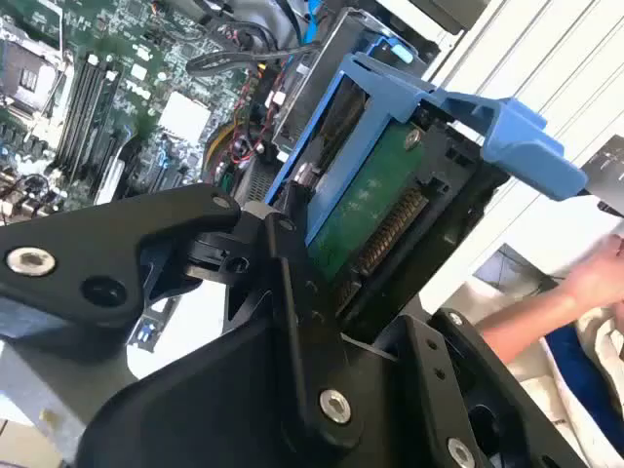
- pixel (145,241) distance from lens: 8.1 centimetres
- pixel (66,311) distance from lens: 6.0 centimetres
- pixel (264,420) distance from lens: 6.4 centimetres
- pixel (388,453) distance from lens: 7.1 centimetres
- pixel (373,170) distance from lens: 11.9 centimetres
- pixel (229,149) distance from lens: 39.0 centimetres
